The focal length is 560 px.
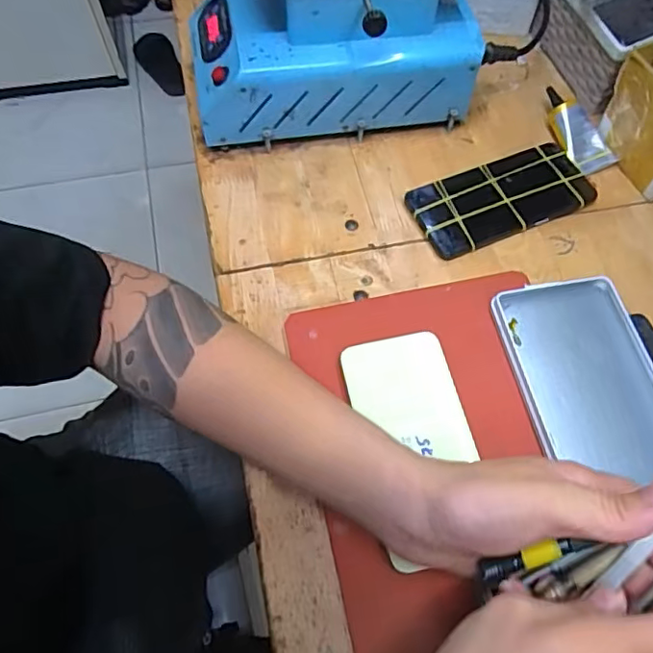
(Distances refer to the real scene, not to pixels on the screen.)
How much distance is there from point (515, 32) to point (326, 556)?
56.1 centimetres

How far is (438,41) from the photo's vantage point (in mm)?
470

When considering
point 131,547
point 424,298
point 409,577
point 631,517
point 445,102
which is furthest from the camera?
point 445,102

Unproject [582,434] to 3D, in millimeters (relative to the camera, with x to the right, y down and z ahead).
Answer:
(182, 77, 385)

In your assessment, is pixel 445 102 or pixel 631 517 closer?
pixel 631 517

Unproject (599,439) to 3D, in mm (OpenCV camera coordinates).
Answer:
(193, 79, 381)

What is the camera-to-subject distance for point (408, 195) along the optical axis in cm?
48.7

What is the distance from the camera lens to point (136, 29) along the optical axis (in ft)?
6.28

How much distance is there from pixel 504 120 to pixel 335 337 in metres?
0.29

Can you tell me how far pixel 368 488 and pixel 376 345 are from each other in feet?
0.47

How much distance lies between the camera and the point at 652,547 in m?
0.27

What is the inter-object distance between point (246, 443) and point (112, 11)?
2.15 meters

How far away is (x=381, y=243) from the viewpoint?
473mm

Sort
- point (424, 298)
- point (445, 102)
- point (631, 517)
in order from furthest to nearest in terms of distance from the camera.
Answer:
point (445, 102), point (424, 298), point (631, 517)

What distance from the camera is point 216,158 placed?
0.52 meters

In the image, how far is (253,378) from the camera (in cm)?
33.3

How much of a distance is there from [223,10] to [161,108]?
1304 mm

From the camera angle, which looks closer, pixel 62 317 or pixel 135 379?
pixel 62 317

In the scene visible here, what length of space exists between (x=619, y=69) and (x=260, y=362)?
1.358 ft

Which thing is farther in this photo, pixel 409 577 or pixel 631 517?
pixel 409 577

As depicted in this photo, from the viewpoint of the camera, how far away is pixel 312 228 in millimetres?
482

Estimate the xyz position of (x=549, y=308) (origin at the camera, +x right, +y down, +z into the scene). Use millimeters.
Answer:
(175, -14, 425)

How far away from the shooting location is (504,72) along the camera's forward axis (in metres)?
0.57
